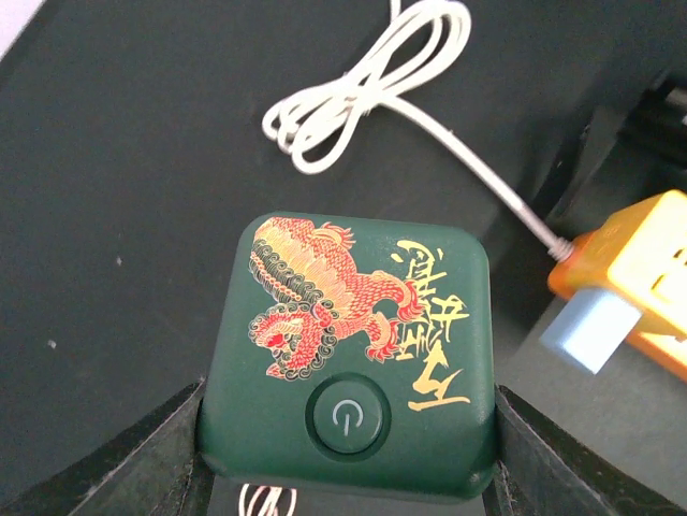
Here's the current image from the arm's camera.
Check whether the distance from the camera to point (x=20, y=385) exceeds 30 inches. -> no
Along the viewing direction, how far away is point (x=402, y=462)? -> 3.0 inches
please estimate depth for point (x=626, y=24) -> 12.7 inches
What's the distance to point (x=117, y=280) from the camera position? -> 13.3 inches
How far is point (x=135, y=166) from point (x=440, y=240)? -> 13.0 inches
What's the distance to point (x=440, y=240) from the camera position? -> 3.6 inches
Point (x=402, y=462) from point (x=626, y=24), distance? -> 15.4 inches
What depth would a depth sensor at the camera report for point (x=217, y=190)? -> 13.4 inches
